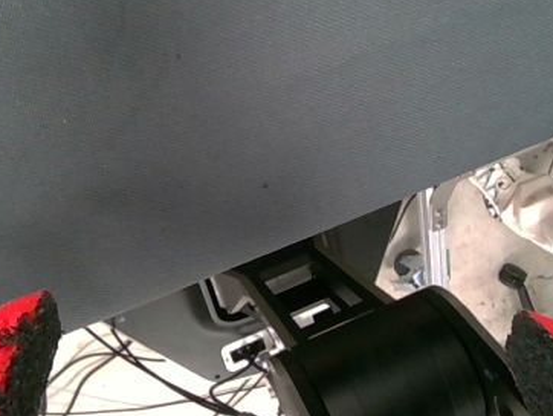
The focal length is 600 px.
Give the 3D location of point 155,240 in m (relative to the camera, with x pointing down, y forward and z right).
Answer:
(0.011, 0.197, -0.041)

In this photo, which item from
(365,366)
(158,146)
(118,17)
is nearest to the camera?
(118,17)

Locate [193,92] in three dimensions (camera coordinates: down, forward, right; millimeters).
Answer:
(-35, 179, -26)

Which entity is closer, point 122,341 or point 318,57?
point 318,57

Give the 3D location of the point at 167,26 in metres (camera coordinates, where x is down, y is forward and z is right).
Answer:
(-0.052, 0.168, -0.032)

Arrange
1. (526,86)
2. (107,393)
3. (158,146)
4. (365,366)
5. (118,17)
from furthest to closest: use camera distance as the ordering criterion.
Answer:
(107,393), (365,366), (526,86), (158,146), (118,17)

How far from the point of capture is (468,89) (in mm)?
216

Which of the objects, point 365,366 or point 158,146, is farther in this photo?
point 365,366

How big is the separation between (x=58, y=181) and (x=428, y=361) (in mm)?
388

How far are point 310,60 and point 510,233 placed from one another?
1493 millimetres

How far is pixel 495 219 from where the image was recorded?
1.517 meters

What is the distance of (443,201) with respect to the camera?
4.459ft

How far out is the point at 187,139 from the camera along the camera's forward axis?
0.186 metres

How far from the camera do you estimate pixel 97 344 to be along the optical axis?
1.254m

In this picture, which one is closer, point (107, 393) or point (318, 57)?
point (318, 57)

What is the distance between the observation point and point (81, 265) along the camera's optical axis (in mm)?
192

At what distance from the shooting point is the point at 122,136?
0.177m

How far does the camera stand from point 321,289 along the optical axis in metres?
0.793

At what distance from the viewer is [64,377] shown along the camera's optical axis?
49.74 inches

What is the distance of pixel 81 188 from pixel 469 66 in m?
0.139

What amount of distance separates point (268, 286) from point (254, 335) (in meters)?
0.274

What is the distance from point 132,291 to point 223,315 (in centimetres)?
76.1

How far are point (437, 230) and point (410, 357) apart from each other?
918mm
